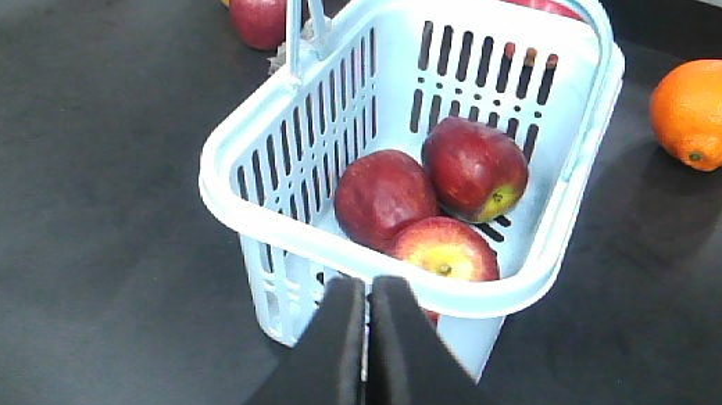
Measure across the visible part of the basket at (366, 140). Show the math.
Real span ≈ 20.0 cm
Opposite edges: (245, 100), (578, 212)
Apparent span = √((578 - 245)² + (212 - 100)²) = 351 px
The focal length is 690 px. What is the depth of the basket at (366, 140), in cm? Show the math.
Depth = focal length · real span / apparent span = 690 · 20.0 / 351 = 39.3 cm
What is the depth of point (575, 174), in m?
0.380
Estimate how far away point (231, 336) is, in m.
0.463
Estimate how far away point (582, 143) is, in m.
0.395
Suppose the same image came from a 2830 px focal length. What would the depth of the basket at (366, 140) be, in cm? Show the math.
Depth = focal length · real span / apparent span = 2830 · 20.0 / 351 = 161.3 cm
